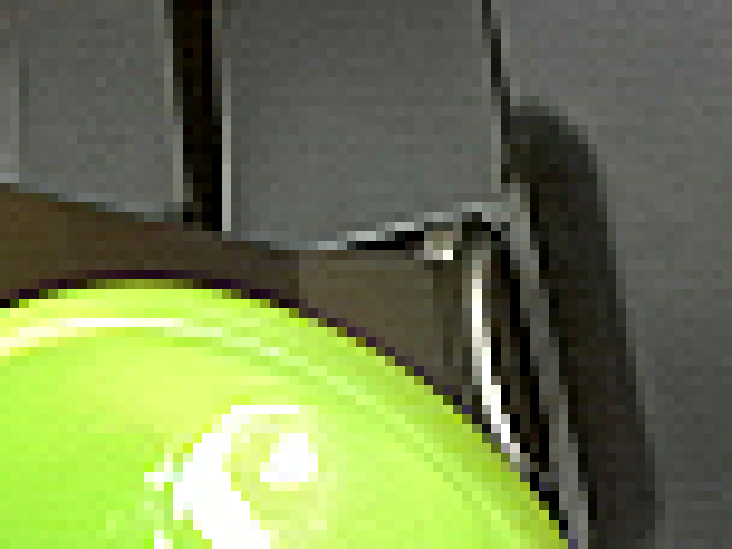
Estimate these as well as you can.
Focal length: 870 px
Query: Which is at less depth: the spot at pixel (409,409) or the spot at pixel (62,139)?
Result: The spot at pixel (409,409)
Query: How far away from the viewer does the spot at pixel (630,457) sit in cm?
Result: About 36.1 cm
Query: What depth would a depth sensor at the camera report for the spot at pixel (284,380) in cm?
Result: About 12.7 cm
